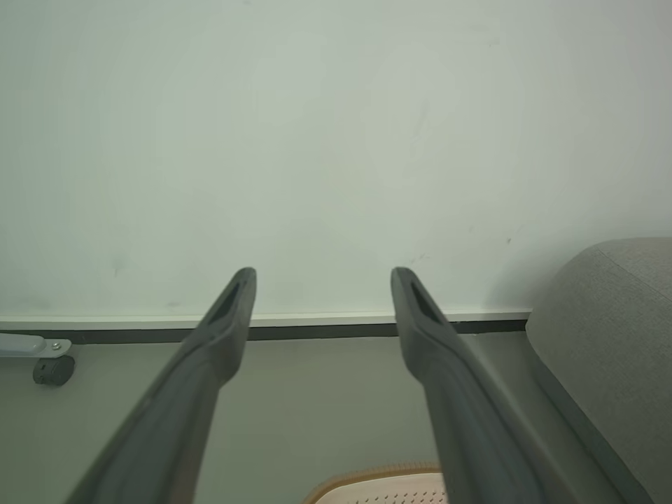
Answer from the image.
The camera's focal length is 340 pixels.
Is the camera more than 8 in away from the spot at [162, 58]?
yes

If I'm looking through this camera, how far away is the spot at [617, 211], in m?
Approximately 0.700 m.

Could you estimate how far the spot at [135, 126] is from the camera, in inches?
About 19.0 in from the camera.

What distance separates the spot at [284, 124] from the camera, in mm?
519 mm.

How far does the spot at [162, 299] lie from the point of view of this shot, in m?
Looks like 0.626 m.

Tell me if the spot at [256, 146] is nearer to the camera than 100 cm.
yes

